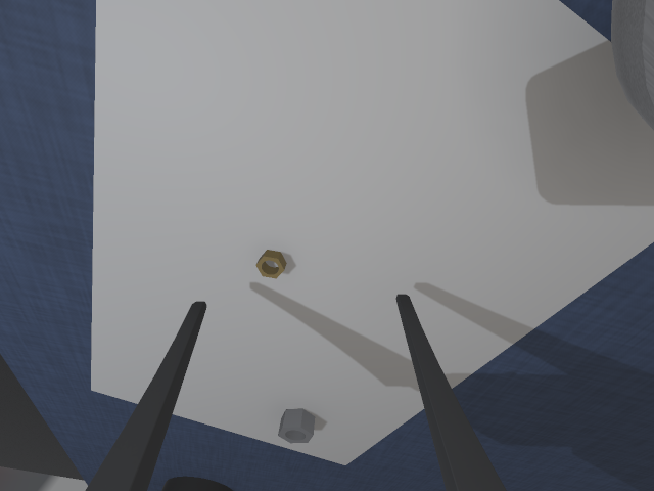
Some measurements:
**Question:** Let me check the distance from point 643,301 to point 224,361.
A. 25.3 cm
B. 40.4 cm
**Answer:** A

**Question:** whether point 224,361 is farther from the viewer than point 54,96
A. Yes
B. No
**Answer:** A

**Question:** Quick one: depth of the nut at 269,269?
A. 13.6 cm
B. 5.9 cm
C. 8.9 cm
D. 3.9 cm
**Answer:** A

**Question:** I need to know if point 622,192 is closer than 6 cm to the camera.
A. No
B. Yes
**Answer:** A

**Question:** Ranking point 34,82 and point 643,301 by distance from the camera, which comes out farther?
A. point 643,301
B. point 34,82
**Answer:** A

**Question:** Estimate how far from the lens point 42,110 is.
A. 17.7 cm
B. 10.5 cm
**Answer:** B

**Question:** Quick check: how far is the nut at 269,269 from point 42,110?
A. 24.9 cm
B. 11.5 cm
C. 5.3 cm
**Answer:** B

